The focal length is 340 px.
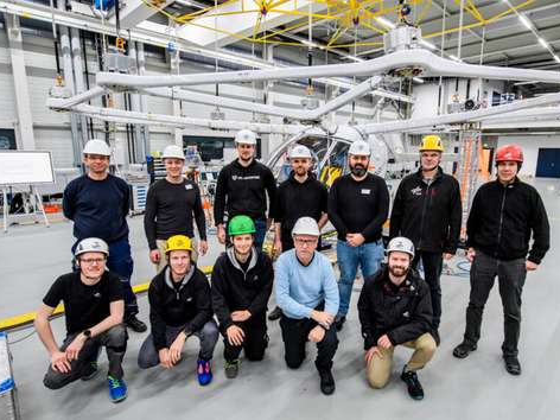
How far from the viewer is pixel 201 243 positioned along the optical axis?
3717 millimetres

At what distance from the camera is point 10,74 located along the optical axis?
10787 millimetres

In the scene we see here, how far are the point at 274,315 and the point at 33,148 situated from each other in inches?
427

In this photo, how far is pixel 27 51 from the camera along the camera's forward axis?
10962 millimetres

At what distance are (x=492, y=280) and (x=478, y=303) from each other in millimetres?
236

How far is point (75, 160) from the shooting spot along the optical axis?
11843 millimetres

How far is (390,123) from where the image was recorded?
5368mm

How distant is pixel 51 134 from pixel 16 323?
971cm

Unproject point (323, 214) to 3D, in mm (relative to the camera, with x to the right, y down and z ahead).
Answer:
(488, 45, 3657)

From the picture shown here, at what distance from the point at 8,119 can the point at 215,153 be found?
6942mm

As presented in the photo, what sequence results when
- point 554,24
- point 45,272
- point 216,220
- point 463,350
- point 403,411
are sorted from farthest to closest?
point 554,24, point 45,272, point 216,220, point 463,350, point 403,411

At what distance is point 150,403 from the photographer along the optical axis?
8.35 ft

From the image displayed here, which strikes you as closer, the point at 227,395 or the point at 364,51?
the point at 227,395

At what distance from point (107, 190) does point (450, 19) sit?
14.3 m

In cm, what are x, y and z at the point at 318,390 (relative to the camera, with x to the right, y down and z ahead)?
(31, 139, 258)

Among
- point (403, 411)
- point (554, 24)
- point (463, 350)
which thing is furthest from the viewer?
point (554, 24)

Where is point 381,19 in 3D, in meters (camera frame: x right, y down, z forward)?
(3.34, -6.21, 10.71)

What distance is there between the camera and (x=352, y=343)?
10.5 feet

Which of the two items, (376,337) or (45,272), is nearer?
(376,337)

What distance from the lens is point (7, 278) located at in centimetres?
519

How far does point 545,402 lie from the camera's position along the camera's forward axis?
2.33m

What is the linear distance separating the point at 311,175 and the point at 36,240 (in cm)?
647

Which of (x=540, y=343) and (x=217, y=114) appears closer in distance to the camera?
(x=540, y=343)
